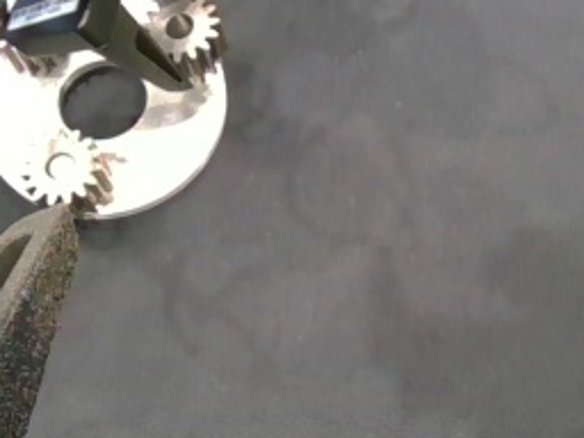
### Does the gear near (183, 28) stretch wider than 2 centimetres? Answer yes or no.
Yes.

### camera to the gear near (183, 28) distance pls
~0.391 metres.

